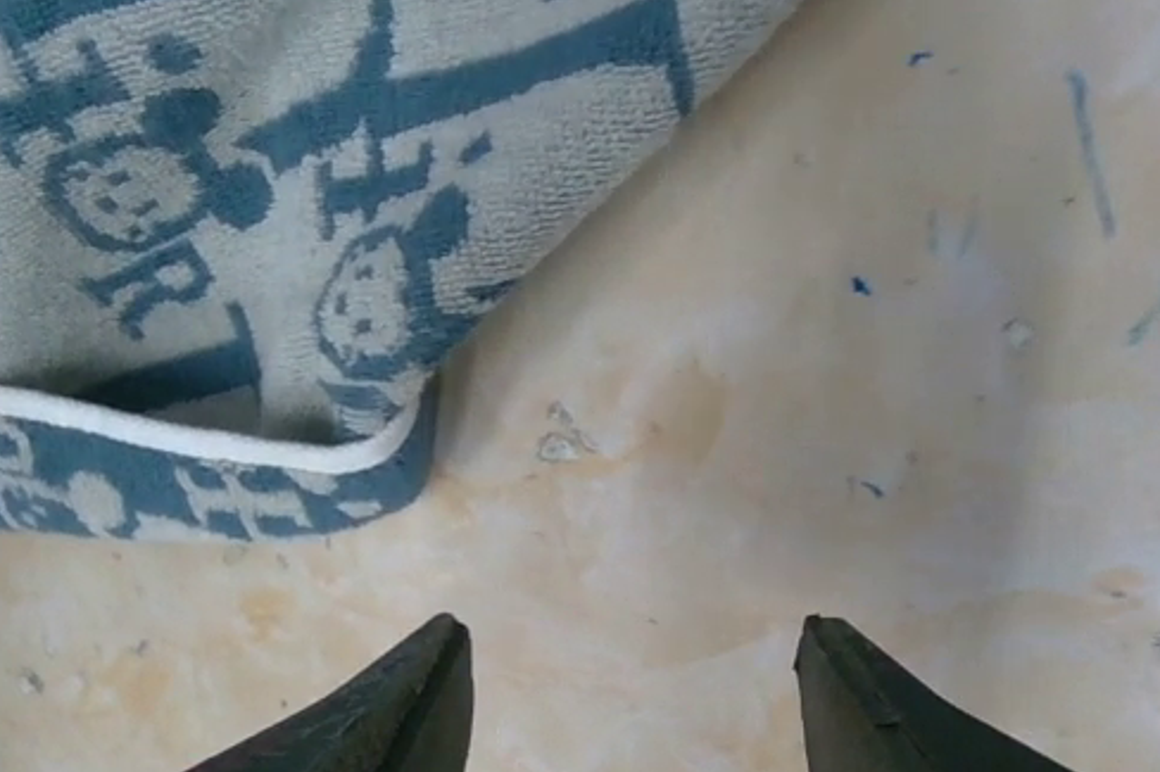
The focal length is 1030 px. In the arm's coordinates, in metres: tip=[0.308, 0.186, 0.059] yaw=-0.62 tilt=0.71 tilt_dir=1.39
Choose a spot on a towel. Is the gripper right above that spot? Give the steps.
Towel: at (117, 176)
Spot straight below the gripper: (726, 554)
Error right in the picture ≈ -0.108 m
Error up in the picture ≈ 0.067 m
Picture right, in the arm's axes = (cos(yaw), sin(yaw)) = (cos(-0.62), sin(-0.62)) = (0.814, -0.581)
Picture up, in the arm's axes = (-sin(yaw), cos(yaw)) = (0.581, 0.814)
Move = error right × picture right + error up × picture up = -0.108 × (0.814, -0.581) + 0.067 × (0.581, 0.814) = (-0.049, 0.117) m
Goal = tip + move = (0.308, 0.186) + (-0.049, 0.117) = (0.259, 0.303) m
Length of the move = √((-0.049)² + 0.117²) = 0.127 m
Lined up (within 0.02 m)? 0.127 ≥ 0.02, so no
